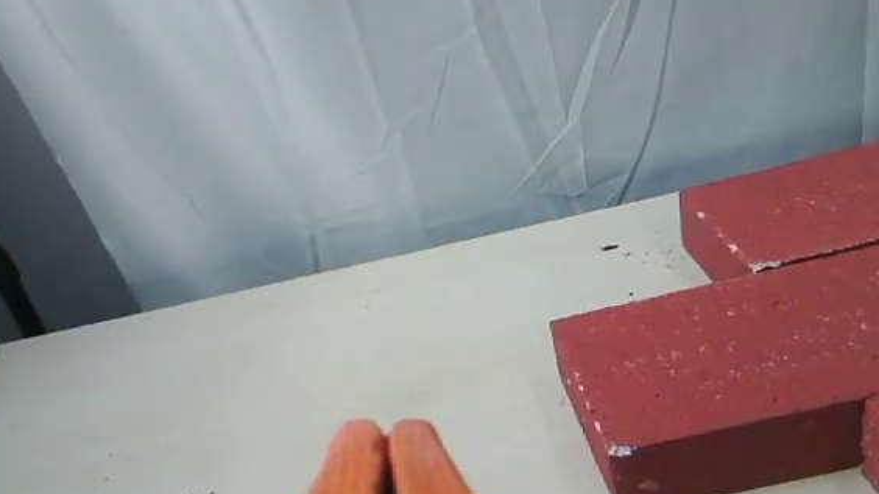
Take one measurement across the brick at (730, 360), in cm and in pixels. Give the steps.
Real span: about 12.5 cm
Endpoints: (713, 284), (759, 485)
Span in the image = sqrt((759 - 713)^2 + (485 - 284)^2) = 206 px
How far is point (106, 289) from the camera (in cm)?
79.3
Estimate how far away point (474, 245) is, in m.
0.692
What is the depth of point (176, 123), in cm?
68.7
